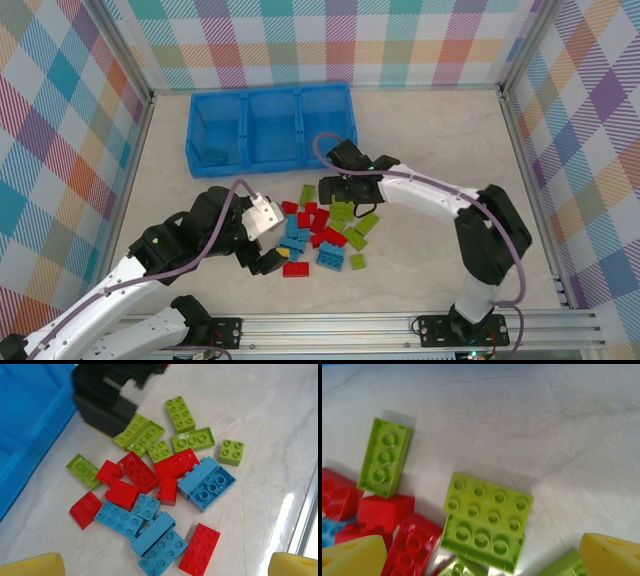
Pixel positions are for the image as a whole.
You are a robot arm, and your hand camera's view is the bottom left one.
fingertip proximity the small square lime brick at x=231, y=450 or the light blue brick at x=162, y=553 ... the light blue brick
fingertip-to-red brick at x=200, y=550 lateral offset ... right by 4 centimetres
